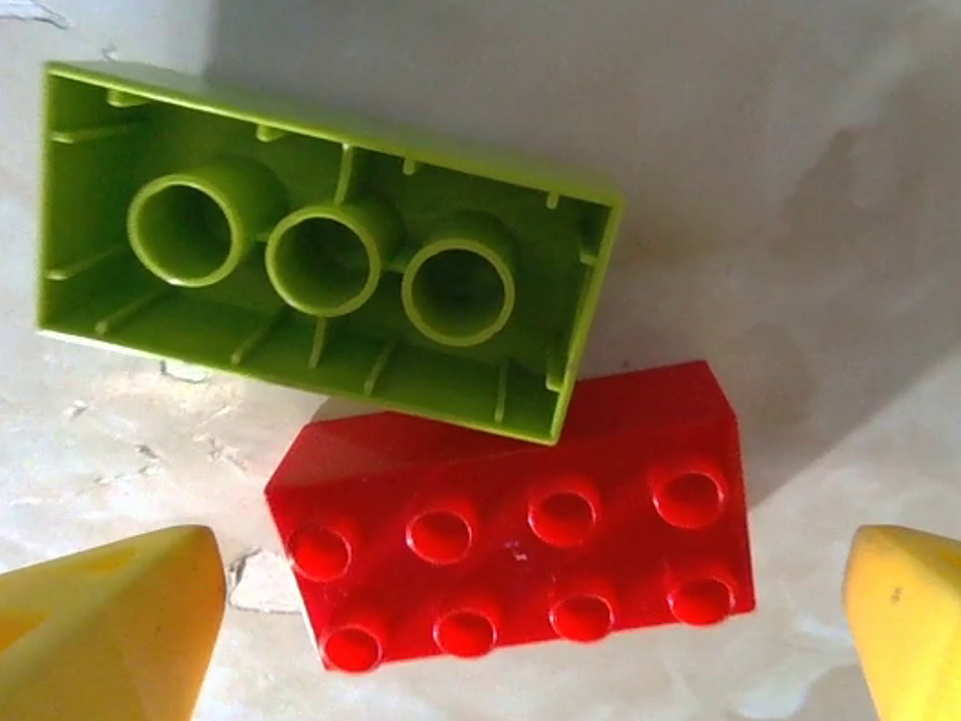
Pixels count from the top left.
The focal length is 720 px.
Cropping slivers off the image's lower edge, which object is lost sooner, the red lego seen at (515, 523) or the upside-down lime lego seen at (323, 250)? the red lego
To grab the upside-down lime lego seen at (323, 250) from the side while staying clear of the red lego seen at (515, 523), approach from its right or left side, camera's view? left
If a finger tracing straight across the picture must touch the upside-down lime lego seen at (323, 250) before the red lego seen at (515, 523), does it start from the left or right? left
